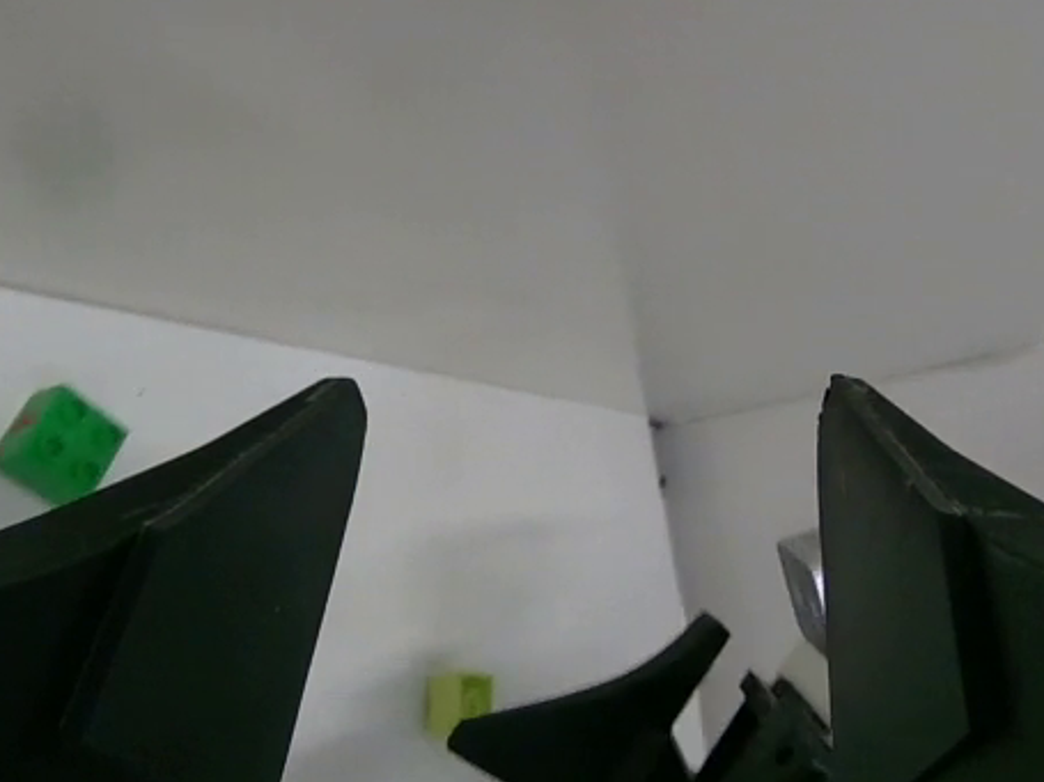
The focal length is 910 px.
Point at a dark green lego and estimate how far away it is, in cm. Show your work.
Position in the image: (58, 446)
Edges: (30, 487), (91, 404)
Apparent span = sqrt((91 - 30)^2 + (487 - 404)^2) = 103 px
Actual span ≈ 3.4 cm
Distance = focal length * actual span / apparent span = 910 * 3.4 / 103 = 30.0 cm
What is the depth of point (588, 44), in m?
0.239
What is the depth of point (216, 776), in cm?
9.9
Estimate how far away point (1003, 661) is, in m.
0.069
